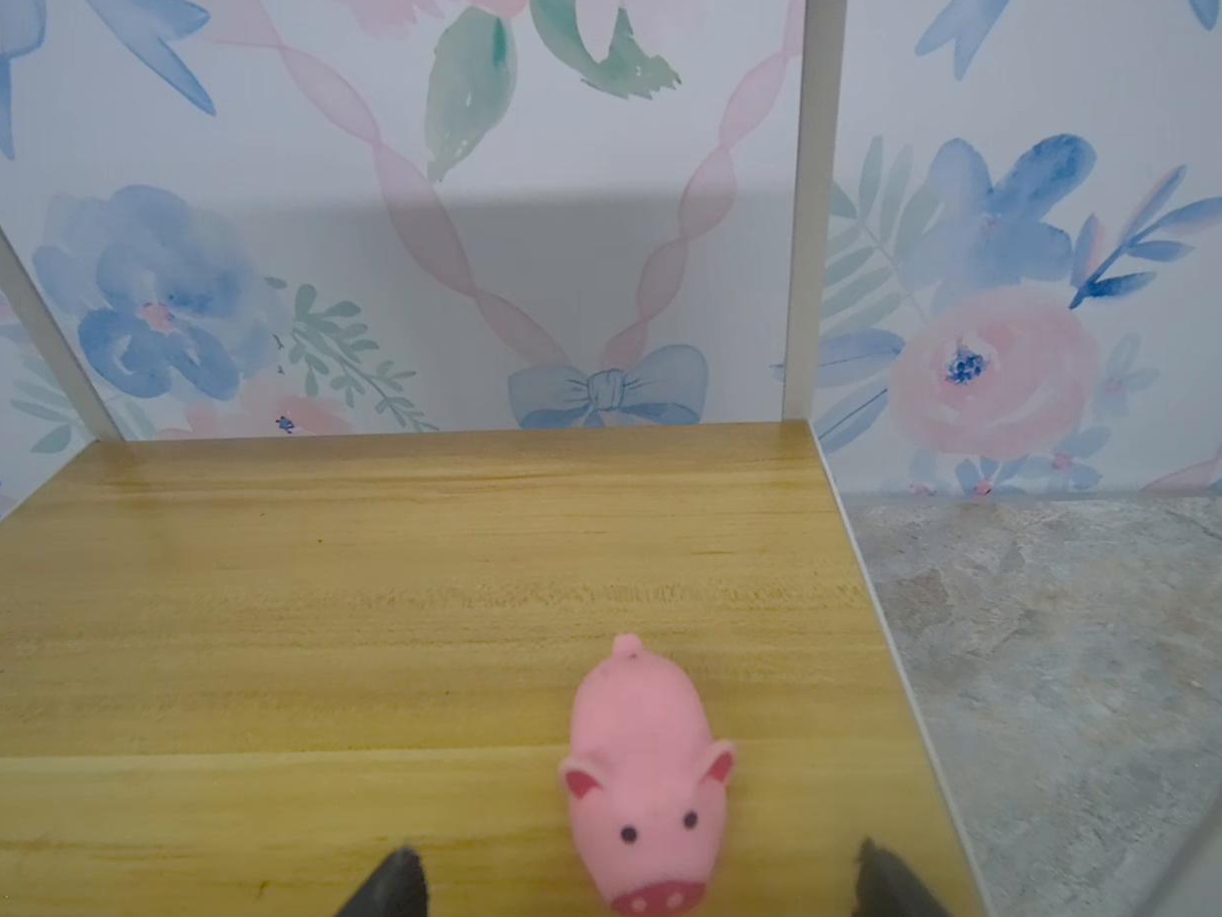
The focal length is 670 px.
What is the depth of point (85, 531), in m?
0.23
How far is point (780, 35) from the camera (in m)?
0.37
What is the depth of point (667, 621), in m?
0.19
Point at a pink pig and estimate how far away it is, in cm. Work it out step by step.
Location: (647, 768)
Edge pixels: (563, 762), (724, 795)
Span in pixels = √((724 − 563)² + (795 − 762)²) = 164 px
True span ≈ 3.0 cm
Distance = focal length × true span / span in pixels = 670 × 3.0 / 164 = 12.3 cm
